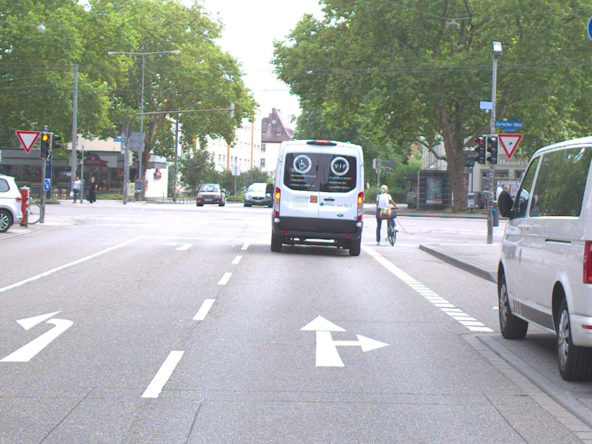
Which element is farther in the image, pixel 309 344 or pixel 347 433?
pixel 309 344

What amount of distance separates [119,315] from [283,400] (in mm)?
6680

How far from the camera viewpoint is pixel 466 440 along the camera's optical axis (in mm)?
9380

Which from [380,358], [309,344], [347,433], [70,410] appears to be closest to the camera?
[347,433]

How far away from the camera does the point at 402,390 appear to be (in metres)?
11.7

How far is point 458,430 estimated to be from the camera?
9869 millimetres

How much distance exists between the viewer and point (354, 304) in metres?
20.0

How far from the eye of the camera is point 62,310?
18239 millimetres

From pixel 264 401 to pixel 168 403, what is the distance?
27.2 inches

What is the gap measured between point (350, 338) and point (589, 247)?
4167mm

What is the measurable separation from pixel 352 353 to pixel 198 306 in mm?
5257

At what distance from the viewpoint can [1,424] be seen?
979 centimetres

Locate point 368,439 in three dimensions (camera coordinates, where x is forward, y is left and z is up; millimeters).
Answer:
(9324, -436, -1306)

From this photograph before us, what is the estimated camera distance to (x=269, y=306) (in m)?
19.2

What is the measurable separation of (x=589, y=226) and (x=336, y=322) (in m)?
5.95

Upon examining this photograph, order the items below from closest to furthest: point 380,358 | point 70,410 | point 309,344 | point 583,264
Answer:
1. point 70,410
2. point 583,264
3. point 380,358
4. point 309,344

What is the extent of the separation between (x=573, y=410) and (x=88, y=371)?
3998 mm

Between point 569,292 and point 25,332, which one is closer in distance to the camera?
point 569,292

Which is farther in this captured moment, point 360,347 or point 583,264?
point 360,347

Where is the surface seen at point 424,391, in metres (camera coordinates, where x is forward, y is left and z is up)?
(11.58, -0.96, -1.26)

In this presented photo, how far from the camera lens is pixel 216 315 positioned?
57.7 feet

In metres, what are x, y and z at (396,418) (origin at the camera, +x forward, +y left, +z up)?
(10.27, -0.67, -1.30)

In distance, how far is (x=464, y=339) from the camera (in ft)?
51.1
